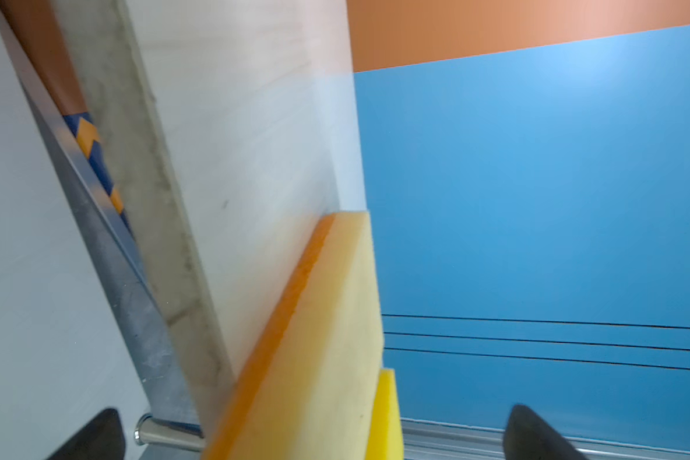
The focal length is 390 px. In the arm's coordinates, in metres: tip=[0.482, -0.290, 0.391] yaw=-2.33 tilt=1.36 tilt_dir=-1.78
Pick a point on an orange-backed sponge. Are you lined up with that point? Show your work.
Orange-backed sponge: at (285, 452)
Going straight down, the gripper lands at: (231, 418)
Offset right in the picture ≈ -0.010 m, ignoring height (the point only appears right of the landing spot because of the viewpoint)
Offset up in the picture ≈ -0.001 m
Picture right, in the arm's axes = (cos(yaw), sin(yaw)) = (cos(-2.33), sin(-2.33)) = (-0.688, -0.725)
Picture up, in the arm's axes = (-sin(yaw), cos(yaw)) = (0.725, -0.688)
Move = offset right × picture right + offset up × picture up = -0.010 × (-0.688, -0.725) + (-0.001) × (0.725, -0.688) = (0.006, 0.008) m
New position = tip + move = (0.482, -0.290) + (0.006, 0.008) = (0.488, -0.282) m
Length of the move = √(0.006² + 0.008²) = 0.010 m
Lined up (within 0.02 m)? 0.010 < 0.02, so yes
